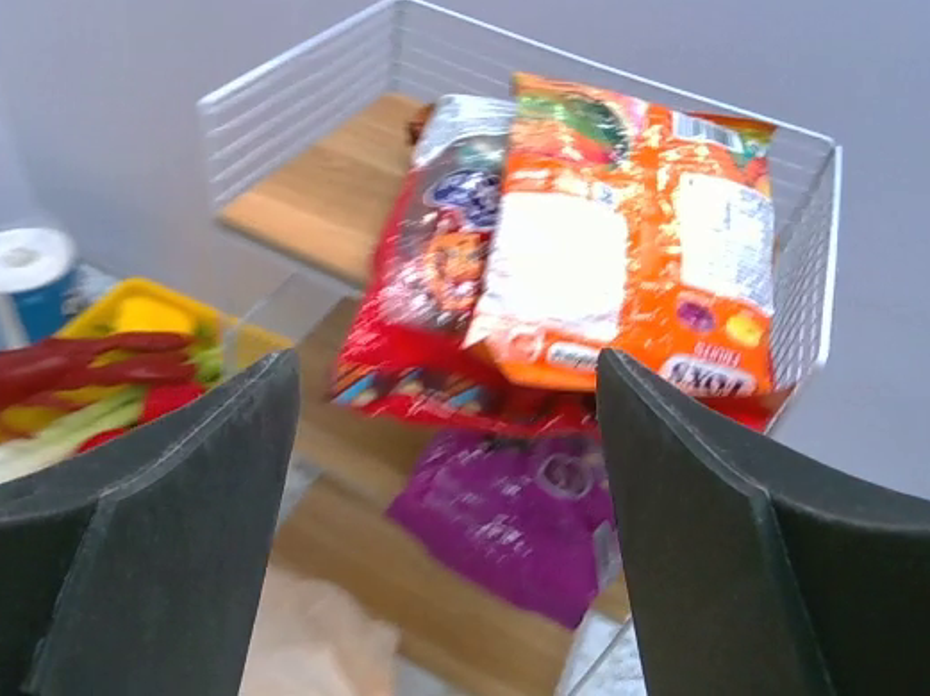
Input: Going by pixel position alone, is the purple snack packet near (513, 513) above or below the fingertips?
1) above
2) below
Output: 2
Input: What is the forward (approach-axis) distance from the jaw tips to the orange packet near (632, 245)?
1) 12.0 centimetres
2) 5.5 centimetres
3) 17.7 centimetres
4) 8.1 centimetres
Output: 1
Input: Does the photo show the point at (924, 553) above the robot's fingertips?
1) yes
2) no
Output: 2
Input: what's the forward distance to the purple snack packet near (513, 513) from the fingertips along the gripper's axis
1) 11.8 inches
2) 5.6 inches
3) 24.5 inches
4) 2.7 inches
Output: 4
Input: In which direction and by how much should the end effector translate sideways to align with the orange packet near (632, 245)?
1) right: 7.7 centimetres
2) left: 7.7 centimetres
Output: 1
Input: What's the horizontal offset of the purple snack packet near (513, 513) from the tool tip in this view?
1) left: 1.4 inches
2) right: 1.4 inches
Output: 2
